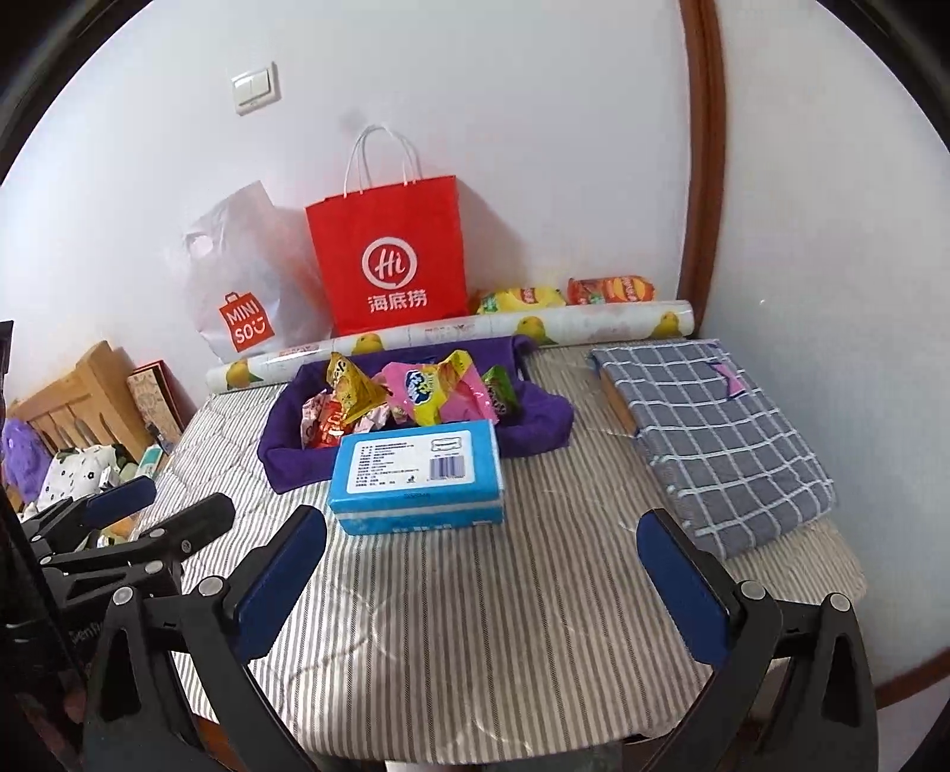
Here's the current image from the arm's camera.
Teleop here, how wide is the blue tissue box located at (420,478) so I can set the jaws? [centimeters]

Around 9.8 cm.

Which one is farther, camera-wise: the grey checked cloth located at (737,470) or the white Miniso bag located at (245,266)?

The white Miniso bag.

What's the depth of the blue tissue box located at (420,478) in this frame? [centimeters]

Around 30.7 cm.

